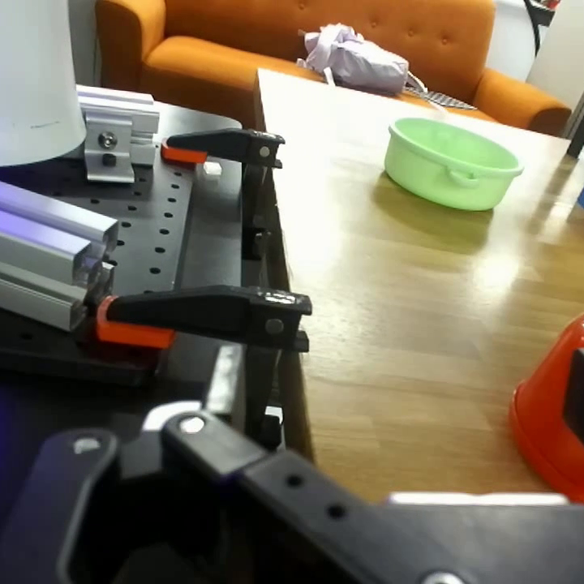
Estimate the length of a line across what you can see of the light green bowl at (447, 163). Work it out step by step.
Physical size ~ 13.5 cm
Opposite edges: (388, 143), (508, 187)
Apparent size = sqrt((508 - 388)**2 + (187 - 143)**2) = 128 px
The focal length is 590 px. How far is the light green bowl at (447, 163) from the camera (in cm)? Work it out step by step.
Distance = focal length * physical size / apparent size = 590 * 13.5 / 128 = 62.2 cm
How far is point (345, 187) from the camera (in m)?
0.611
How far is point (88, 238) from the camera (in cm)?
29.2
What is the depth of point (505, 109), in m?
2.864
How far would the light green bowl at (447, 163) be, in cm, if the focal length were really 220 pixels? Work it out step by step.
Distance = focal length * physical size / apparent size = 220 * 13.5 / 128 = 23.2 cm
